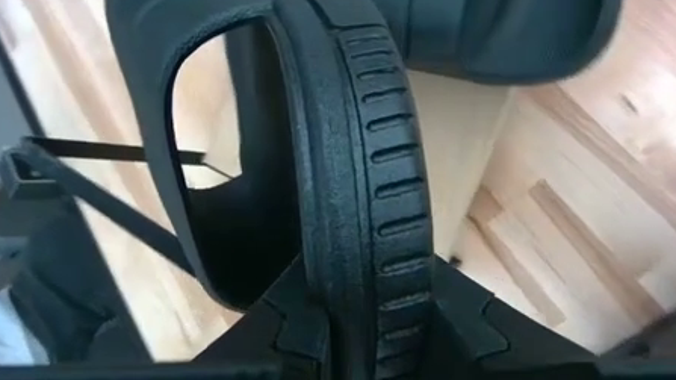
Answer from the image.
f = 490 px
**Work out how much farther the board at (487, 150) lies from the camera than the spot at pixel (551, 55) does.**
5.9 centimetres

**Which is closer to the camera if you compare the spot at pixel (484, 199) and the spot at pixel (368, 273)?**
the spot at pixel (368, 273)

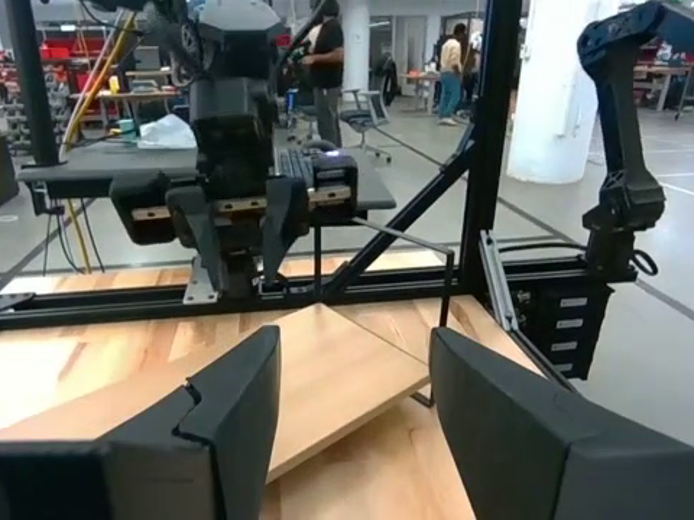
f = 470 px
**Work out how much farther the shelf at (324, 340) lies from the camera than the spot at pixel (461, 338) does.**
45.3 centimetres

**Which is closer to the camera if you compare the spot at pixel (188, 236) and the spot at pixel (615, 192)?**
the spot at pixel (188, 236)

